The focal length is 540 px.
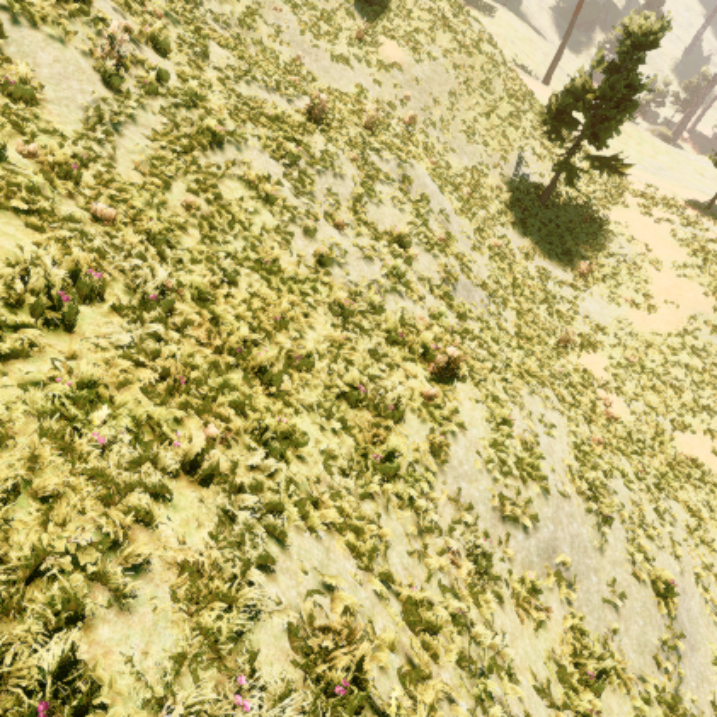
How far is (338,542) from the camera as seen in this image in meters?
5.83

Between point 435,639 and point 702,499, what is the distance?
15.6m

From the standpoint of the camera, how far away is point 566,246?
27.0m

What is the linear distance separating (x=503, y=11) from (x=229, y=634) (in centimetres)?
8167

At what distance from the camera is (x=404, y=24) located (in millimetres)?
26644

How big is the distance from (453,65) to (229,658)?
99.8 ft

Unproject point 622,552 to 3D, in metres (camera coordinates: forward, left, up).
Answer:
(11.83, -5.38, -4.00)

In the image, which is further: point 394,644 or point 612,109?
point 612,109

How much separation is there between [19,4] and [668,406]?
22.4 meters

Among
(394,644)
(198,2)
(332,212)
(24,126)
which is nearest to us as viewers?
(394,644)

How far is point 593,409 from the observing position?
58.7 feet

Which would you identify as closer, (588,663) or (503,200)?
(588,663)

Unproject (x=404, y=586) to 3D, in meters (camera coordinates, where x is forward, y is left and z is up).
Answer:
(6.43, -0.51, -2.65)

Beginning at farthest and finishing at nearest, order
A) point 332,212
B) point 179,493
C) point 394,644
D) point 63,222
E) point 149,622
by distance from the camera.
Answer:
point 332,212, point 63,222, point 394,644, point 179,493, point 149,622

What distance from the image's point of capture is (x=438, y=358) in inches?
413

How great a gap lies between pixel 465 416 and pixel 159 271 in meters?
6.30

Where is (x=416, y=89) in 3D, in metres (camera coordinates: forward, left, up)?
(25.43, -2.57, 12.45)

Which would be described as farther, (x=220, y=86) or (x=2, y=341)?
(x=220, y=86)

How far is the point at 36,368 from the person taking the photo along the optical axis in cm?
451

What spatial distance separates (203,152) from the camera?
35.1 feet

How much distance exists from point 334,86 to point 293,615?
2087 cm

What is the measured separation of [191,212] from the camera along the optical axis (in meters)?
9.42

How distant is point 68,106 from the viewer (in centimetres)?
872
